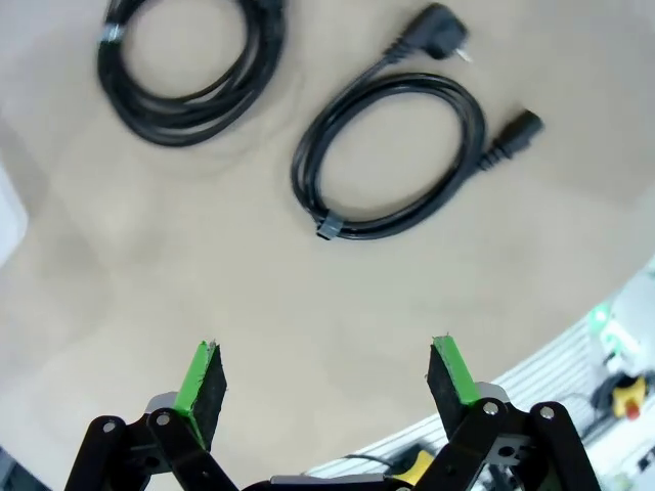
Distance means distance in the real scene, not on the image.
Pixel (x=143, y=268) and pixel (x=466, y=349) are 12.0 inches apart.
The range from the camera to pixel (x=91, y=246) is 10.4 inches.
The distance from pixel (x=91, y=246) to pixel (x=527, y=311) is 16.1 inches.
Given pixel (x=143, y=268) and pixel (x=34, y=425), the farther one from the lens is pixel (x=34, y=425).
